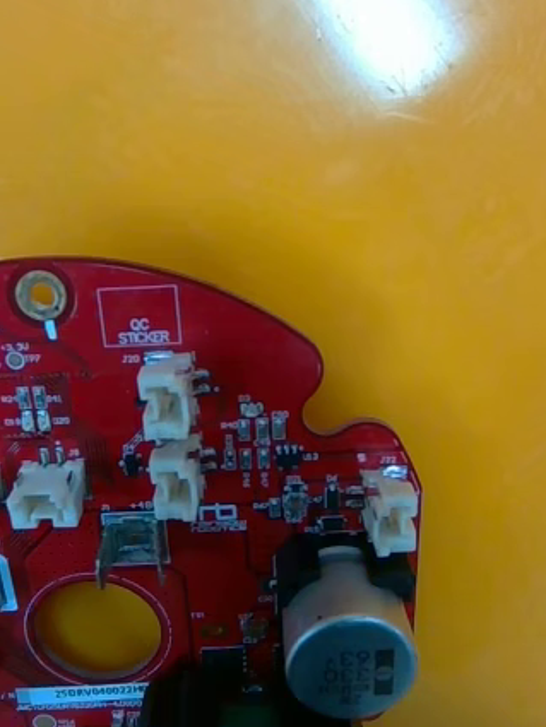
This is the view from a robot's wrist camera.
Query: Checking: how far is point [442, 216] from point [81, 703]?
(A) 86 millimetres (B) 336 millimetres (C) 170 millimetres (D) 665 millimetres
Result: A
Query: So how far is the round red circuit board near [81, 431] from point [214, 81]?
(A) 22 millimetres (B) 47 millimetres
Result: B
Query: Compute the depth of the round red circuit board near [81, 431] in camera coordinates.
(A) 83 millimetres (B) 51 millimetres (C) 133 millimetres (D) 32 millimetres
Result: A
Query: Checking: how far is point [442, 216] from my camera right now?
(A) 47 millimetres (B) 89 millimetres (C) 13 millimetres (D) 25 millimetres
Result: B
